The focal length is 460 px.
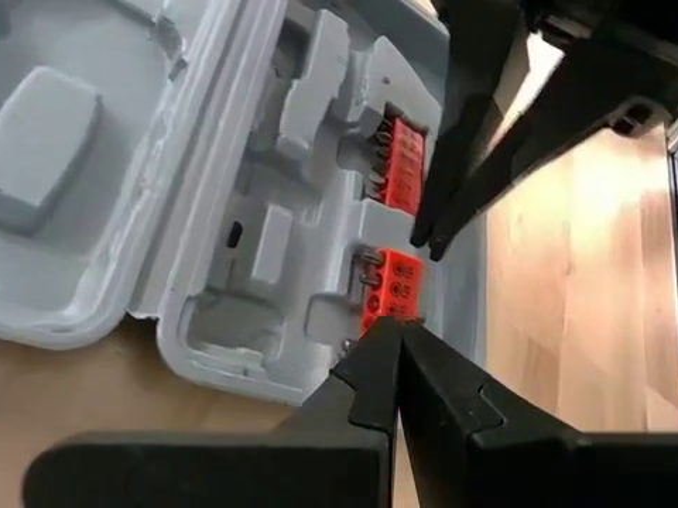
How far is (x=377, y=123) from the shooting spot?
0.206 m

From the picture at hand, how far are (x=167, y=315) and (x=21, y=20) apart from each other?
11.0cm

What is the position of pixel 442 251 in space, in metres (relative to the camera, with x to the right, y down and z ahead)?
(0.035, -0.001, 0.154)

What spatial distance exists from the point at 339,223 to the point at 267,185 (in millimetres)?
32

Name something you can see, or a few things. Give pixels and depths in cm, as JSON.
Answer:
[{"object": "orange bit holder", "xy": [391, 278], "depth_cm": 17.1}]

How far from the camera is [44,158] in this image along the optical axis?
132 mm

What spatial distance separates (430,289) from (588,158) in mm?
221

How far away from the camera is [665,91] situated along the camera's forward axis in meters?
0.106

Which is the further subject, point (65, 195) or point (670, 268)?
point (670, 268)

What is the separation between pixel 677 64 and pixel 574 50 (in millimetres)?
23

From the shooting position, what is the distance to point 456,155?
0.462 ft

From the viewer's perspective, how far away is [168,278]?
0.128 m

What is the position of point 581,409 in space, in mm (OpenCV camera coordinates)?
(133, 85, 244)

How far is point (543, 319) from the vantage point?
25.0 centimetres

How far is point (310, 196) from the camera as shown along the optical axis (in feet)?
0.606

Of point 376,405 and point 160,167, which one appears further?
point 160,167

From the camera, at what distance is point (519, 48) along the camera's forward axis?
131 millimetres

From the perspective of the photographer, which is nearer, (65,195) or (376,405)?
(376,405)
